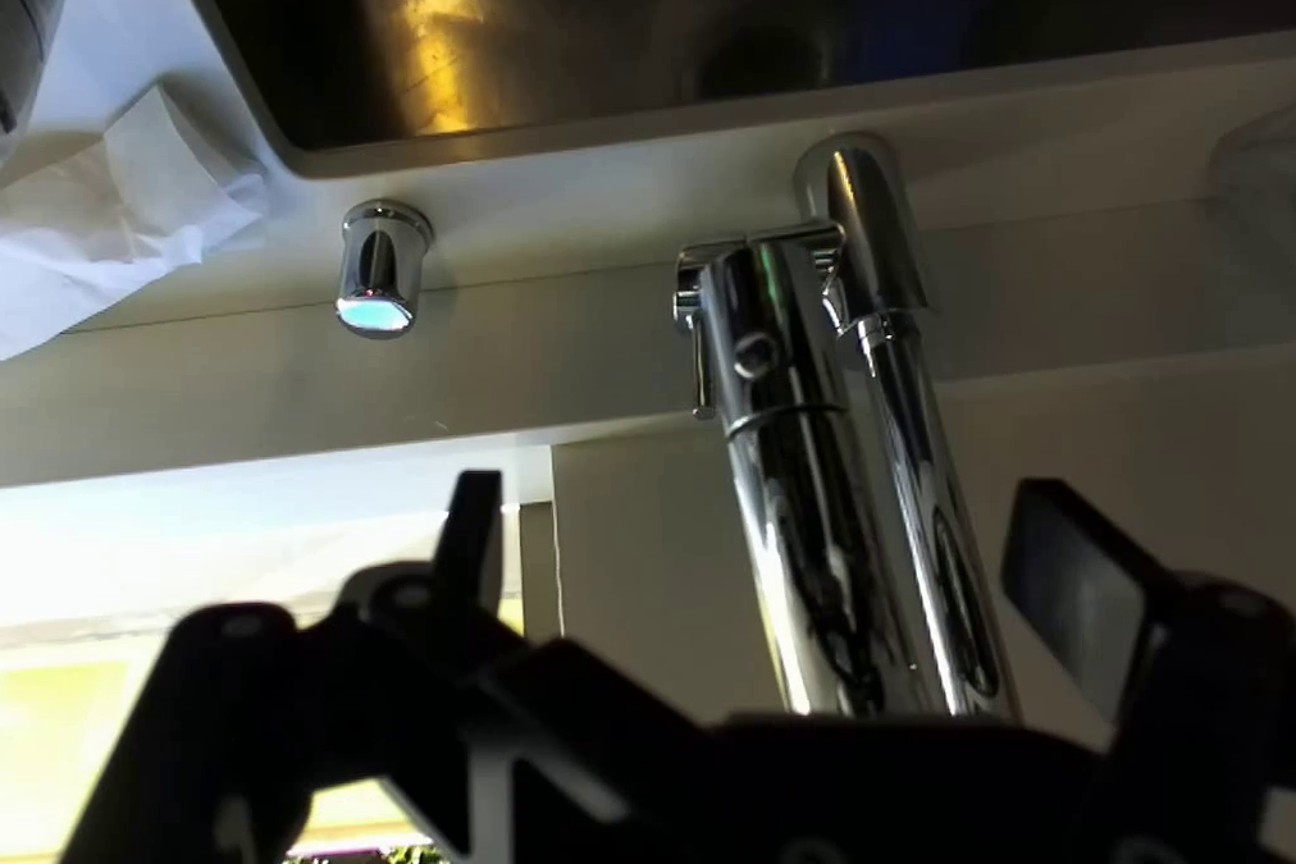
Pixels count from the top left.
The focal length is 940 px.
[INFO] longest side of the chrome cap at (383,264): 2.9 inches
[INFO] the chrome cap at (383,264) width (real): 1.6 inches
